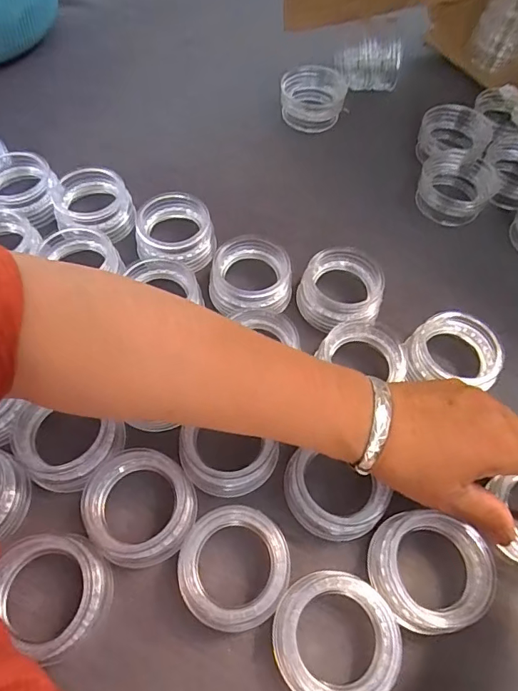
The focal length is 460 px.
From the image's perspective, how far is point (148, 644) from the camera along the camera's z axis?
0.874 ft

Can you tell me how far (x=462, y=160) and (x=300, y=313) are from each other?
0.785 feet

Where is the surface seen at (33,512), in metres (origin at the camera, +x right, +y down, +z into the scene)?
(-0.145, 0.108, 0.298)

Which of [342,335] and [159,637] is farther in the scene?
[342,335]

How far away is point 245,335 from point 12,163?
1.018ft

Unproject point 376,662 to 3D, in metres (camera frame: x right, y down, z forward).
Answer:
(0.064, 0.173, 0.253)

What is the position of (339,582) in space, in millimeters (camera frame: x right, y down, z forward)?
(46, 136, 266)

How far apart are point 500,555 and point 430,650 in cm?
7.3

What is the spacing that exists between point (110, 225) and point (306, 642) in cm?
33.9

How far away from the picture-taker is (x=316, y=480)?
31.8 centimetres

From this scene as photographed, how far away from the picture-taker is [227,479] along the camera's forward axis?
0.30m

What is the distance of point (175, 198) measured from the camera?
15.49 inches

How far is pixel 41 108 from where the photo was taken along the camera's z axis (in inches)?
25.07

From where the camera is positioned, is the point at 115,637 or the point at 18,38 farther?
the point at 18,38

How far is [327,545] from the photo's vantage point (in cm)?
29.7

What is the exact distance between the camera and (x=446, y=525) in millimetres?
282

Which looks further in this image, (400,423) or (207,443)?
(207,443)

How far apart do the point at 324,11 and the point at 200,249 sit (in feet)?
1.23

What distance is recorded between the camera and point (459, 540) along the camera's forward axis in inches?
11.03

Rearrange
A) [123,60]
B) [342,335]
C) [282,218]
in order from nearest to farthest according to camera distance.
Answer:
[342,335], [282,218], [123,60]

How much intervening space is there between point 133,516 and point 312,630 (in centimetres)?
12.9

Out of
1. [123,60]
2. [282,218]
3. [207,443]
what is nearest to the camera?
[207,443]

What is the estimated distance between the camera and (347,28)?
0.56 metres
